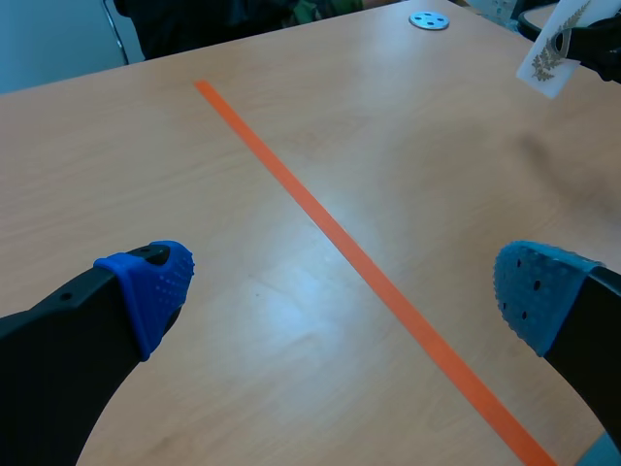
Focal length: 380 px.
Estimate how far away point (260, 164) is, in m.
0.431
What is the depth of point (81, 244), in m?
0.357
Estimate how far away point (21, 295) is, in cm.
32.3
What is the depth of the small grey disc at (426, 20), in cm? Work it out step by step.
Real size ≈ 7.1 cm
Endpoints: (409, 20), (448, 20)
Apparent size = 448 - 409 = 39 px
Depth = focal length · real size / apparent size = 380 · 7.1 / 39 = 69.2 cm
